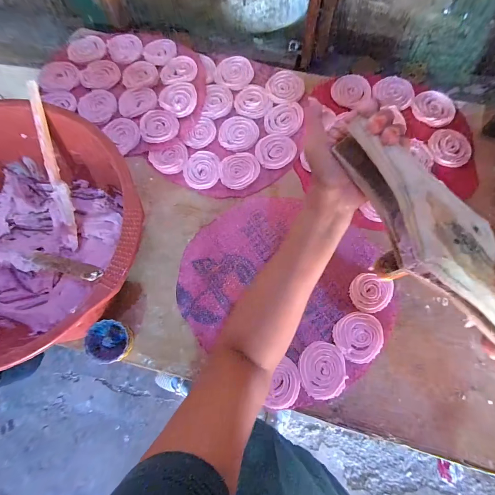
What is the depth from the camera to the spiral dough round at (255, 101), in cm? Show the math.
Edge pixels: (234, 102), (272, 103)
Actual size across the line of sight ≈ 7.9 cm
Size in the image = √((272 − 234)² + (103 − 102)²) = 38 px
Focal length ≈ 270 px
Distance from the camera = focal length × actual size ÷ size in the image = 270 × 7.9 ÷ 38 = 56.1 cm
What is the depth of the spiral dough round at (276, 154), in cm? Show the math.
Edge pixels: (254, 152), (296, 152)
Actual size across the line of sight ≈ 8.1 cm
Size in the image = 296 − 254 = 42 px
Distance from the camera = focal length × actual size ÷ size in the image = 270 × 8.1 ÷ 42 = 52.1 cm
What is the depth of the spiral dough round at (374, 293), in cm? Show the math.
Edge pixels: (348, 293), (393, 293)
Actual size across the line of sight ≈ 7.3 cm
Size in the image = 393 − 348 = 45 px
Distance from the camera = focal length × actual size ÷ size in the image = 270 × 7.3 ÷ 45 = 43.8 cm
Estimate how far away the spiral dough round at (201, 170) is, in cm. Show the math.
Edge pixels: (201, 150), (201, 190)
Actual size across the line of sight ≈ 7.5 cm
Size in the image = 190 − 150 = 40 px
Distance from the camera = focal length × actual size ÷ size in the image = 270 × 7.5 ÷ 40 = 50.6 cm
